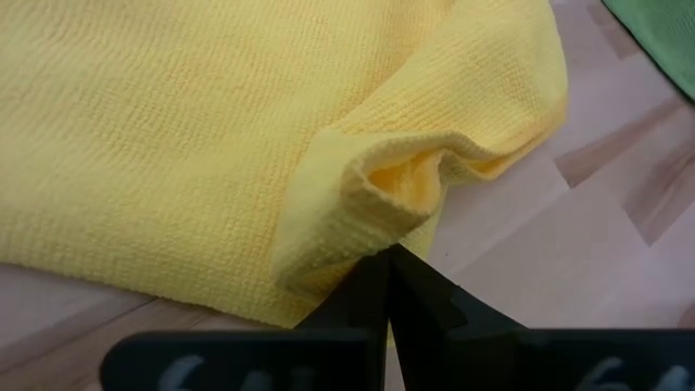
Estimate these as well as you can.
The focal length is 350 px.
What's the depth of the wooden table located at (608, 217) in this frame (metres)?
approximately 0.163 m
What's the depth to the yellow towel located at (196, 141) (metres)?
approximately 0.101 m
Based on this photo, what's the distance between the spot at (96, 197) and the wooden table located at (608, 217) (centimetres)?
approximately 20.0 cm
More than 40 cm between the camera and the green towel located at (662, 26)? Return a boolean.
false
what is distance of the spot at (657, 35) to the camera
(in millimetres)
approximately 219 mm
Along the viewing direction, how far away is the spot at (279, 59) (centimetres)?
approximately 11.8 cm
